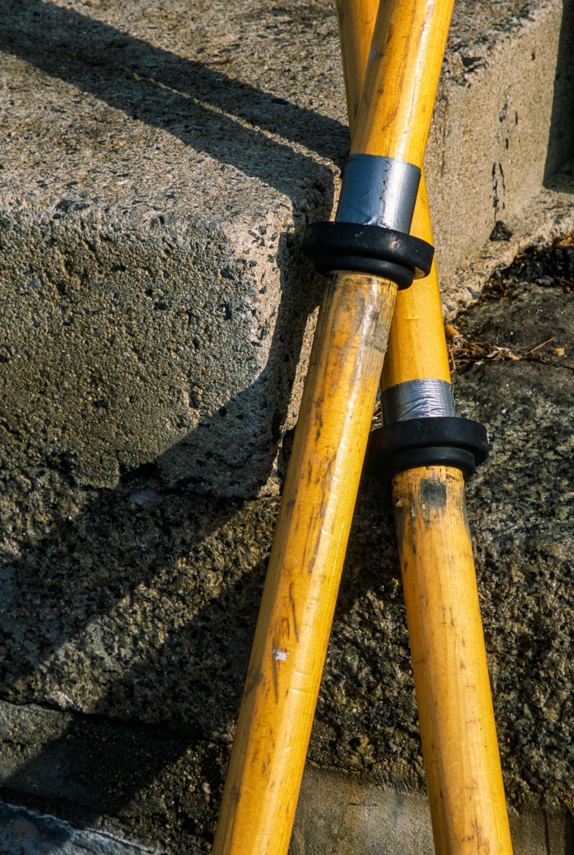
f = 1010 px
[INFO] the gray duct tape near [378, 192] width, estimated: 0.049 m.
